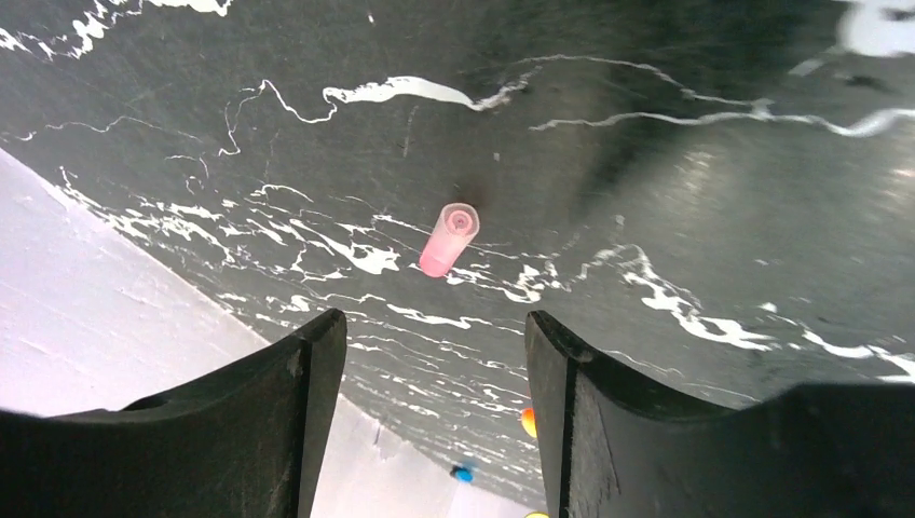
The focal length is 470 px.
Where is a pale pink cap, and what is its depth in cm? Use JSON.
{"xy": [448, 240], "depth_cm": 16.0}
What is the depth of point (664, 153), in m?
0.106
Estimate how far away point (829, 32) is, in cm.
7.4
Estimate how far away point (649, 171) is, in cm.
11.2
